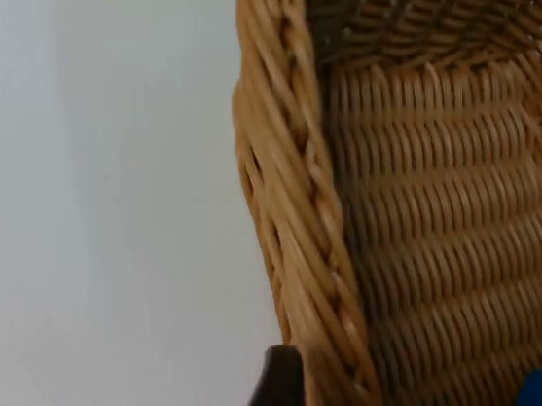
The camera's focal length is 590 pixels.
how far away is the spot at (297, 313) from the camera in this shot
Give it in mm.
145 millimeters.

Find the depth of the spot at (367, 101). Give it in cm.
I'd estimate 23.0 centimeters.

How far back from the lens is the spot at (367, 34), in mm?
Depth: 217 millimeters.

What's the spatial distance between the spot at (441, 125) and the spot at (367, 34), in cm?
It's about 5.2 centimeters.

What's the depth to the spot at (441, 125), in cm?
The camera is 24.4 centimeters from the spot at (441, 125).

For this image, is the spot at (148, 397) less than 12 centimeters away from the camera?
no

